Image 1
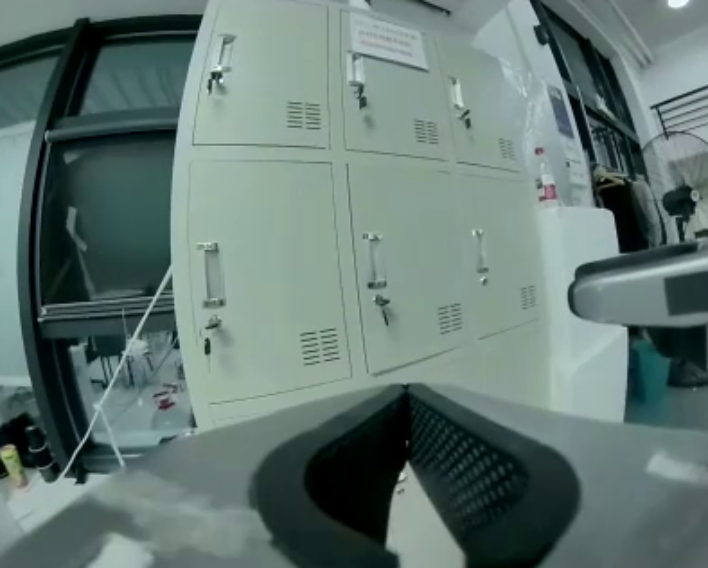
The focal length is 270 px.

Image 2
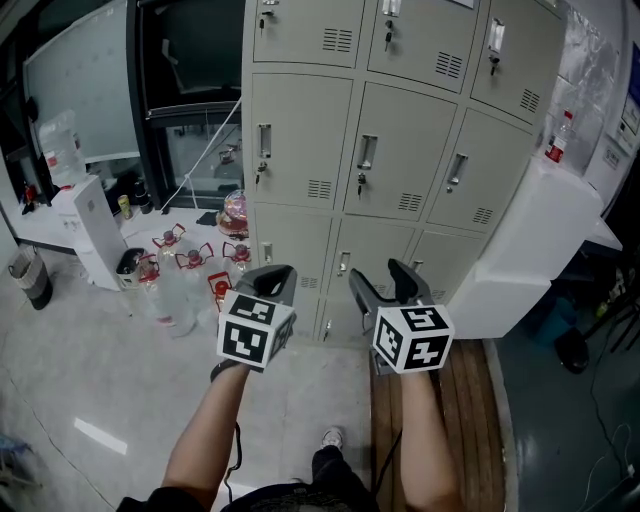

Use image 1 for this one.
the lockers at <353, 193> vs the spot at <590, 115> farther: The spot at <590, 115>
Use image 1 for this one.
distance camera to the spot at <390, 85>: 532 millimetres
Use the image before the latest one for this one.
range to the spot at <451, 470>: 79 millimetres
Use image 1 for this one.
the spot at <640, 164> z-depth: 2632 millimetres
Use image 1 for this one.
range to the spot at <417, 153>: 554 millimetres
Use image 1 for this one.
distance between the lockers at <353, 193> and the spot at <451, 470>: 494 millimetres
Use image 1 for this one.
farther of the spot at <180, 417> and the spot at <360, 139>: The spot at <180, 417>
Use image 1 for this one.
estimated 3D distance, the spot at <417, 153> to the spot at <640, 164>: 5101 millimetres
